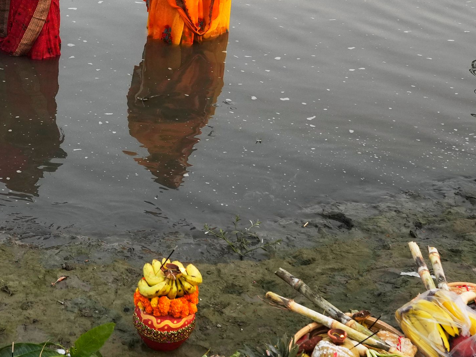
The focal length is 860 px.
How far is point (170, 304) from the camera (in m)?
3.738
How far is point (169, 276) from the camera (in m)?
3.717
